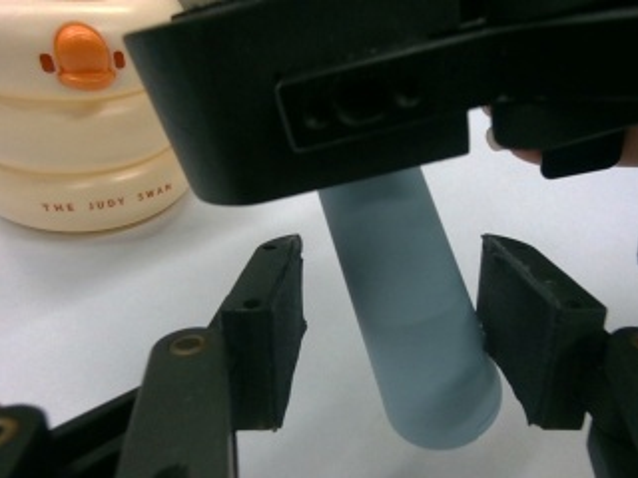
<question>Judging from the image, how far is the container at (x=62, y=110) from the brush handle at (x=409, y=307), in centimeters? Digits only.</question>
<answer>15.9</answer>
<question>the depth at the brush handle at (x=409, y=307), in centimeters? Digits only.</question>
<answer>9.1</answer>
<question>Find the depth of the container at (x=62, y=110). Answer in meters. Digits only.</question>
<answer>0.176</answer>
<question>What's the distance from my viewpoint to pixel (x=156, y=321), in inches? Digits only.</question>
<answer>7.2</answer>
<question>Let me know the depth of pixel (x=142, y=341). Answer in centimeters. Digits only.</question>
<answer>17.4</answer>
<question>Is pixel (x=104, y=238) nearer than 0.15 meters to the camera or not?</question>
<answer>No</answer>
